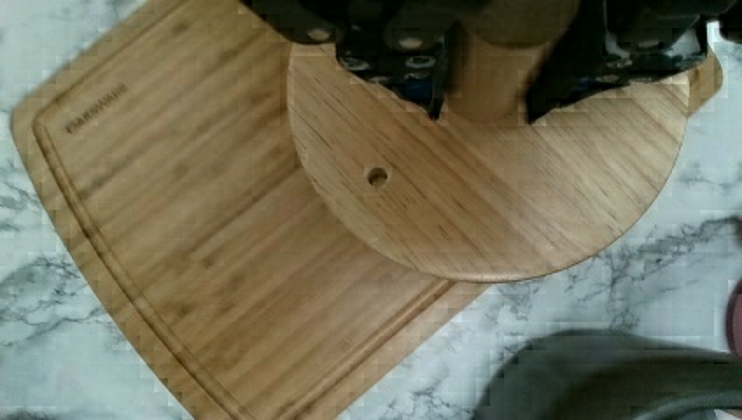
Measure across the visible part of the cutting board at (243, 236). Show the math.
Actual size ≈ 29.8 cm
Edge pixels: (93, 47), (364, 388)
Size in the image = √((364 - 93)² + (388 - 47)²) = 436 px
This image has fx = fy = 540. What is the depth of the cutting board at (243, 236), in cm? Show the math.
Depth = focal length × actual size / size in the image = 540 × 29.8 / 436 = 36.9 cm
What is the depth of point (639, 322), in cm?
35.7
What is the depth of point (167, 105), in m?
0.368
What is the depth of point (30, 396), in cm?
36.0
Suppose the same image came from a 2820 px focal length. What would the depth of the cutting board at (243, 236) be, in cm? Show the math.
Depth = focal length × actual size / size in the image = 2820 × 29.8 / 436 = 192.7 cm
